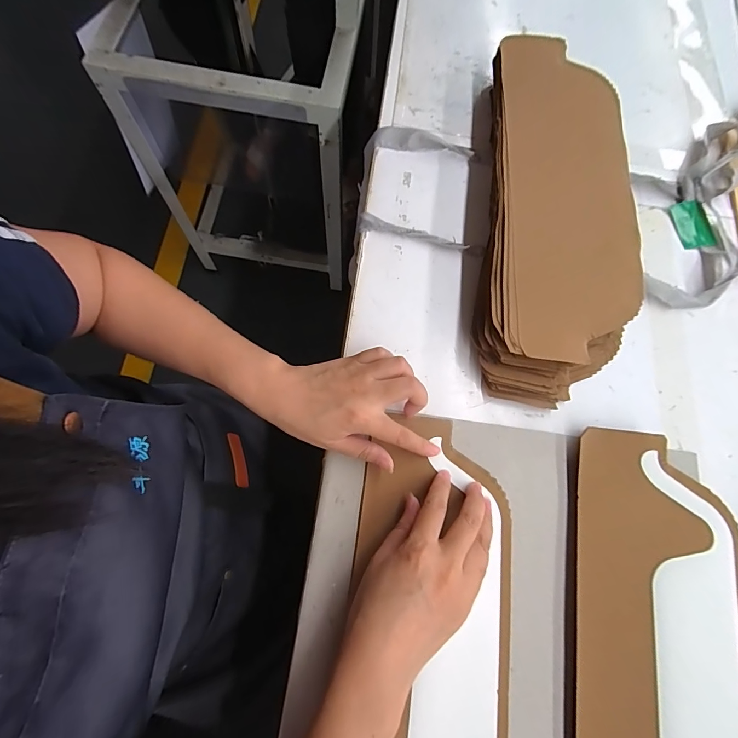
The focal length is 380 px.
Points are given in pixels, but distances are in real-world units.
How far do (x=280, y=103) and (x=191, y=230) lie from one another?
1.623ft

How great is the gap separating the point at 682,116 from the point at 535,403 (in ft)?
1.63

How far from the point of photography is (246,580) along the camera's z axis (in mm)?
406

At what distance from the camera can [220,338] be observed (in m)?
0.35

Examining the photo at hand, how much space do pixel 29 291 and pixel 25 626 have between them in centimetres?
18.0

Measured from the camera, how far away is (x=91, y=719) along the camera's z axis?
0.738ft

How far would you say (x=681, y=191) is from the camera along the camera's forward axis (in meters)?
0.48

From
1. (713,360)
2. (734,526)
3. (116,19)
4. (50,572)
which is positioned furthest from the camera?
(116,19)

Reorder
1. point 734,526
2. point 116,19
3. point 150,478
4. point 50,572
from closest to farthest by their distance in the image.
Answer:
point 50,572 → point 150,478 → point 734,526 → point 116,19

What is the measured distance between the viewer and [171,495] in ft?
0.95

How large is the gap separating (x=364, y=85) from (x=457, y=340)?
74.7cm

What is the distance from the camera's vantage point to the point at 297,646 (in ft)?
1.00

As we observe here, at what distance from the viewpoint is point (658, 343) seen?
414 millimetres

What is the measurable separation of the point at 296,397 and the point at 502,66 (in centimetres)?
46.5

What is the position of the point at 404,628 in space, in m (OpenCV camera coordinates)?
(0.025, 0.181, 0.264)

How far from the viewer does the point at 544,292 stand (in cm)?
37.1

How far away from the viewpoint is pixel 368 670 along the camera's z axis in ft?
0.83

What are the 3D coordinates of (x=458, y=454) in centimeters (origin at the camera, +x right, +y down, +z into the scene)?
(8.6, 8.2, 36.3)

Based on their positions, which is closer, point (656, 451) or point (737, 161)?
point (656, 451)

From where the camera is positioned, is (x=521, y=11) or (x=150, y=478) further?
(x=521, y=11)

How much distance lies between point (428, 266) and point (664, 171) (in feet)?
1.15

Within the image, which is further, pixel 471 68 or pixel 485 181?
pixel 471 68

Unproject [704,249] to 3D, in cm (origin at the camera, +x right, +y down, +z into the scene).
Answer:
(39.9, -14.2, 45.1)
